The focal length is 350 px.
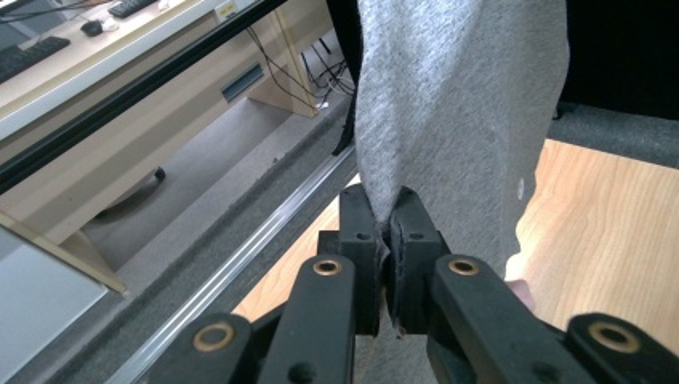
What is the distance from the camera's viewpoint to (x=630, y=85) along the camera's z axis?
1.074m

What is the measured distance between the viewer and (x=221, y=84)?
1.350m

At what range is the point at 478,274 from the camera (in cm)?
6.8

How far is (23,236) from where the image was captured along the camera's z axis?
1.041 meters

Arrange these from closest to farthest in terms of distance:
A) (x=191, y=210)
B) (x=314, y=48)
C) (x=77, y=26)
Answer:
(x=77, y=26)
(x=191, y=210)
(x=314, y=48)

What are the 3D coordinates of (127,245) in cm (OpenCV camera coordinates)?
(-92.3, 23.8, 150.6)

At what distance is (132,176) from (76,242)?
0.411m

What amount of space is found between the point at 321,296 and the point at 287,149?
1614 mm

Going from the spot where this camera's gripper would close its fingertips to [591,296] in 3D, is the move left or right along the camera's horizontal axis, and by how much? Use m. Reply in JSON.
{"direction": "right", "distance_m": 0.270}

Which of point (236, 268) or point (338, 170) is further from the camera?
point (338, 170)

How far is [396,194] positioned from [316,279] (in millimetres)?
38

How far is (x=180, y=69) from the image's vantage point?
88.3cm

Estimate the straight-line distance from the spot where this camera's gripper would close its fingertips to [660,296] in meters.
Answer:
0.430

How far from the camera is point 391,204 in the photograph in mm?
95

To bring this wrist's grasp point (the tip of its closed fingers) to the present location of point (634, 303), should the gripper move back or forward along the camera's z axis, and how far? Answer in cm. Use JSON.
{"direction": "forward", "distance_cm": 25.5}

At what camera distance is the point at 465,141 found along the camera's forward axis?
130 millimetres

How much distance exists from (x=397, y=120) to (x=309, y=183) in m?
1.379

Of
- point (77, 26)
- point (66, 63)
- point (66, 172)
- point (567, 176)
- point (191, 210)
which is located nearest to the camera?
point (567, 176)

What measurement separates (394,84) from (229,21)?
1024 millimetres

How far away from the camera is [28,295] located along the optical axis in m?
1.098

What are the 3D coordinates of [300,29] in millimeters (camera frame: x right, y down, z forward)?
(-169, -716, 1529)

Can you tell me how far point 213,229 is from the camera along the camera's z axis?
143.3 centimetres

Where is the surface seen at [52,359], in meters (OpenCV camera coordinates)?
(-1.003, 0.589, 1.206)

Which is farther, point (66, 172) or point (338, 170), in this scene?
point (338, 170)

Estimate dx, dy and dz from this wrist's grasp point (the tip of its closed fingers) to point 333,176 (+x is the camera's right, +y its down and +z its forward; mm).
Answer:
(-30, -67, 1348)

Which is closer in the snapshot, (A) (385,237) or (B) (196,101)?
(A) (385,237)

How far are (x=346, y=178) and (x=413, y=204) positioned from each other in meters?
1.347
